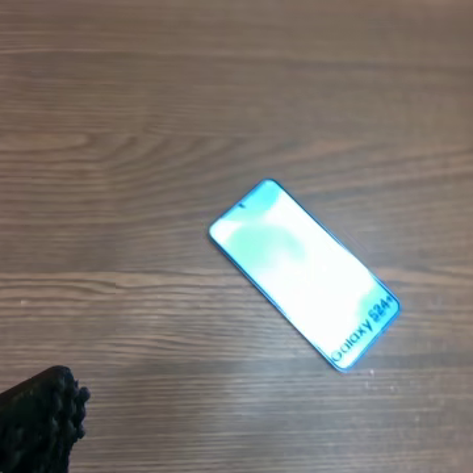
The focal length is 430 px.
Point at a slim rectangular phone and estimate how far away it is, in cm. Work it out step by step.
Pixel: (334, 301)
Edges: (237, 204), (373, 340)
Apparent span = sqrt((373 - 237)^2 + (340 - 204)^2) = 192 px
Actual span: about 15.6 cm
Depth = focal length * actual span / apparent span = 430 * 15.6 / 192 = 34.9 cm
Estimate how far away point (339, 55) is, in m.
0.427
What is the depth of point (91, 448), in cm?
30.0
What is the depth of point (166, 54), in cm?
40.5
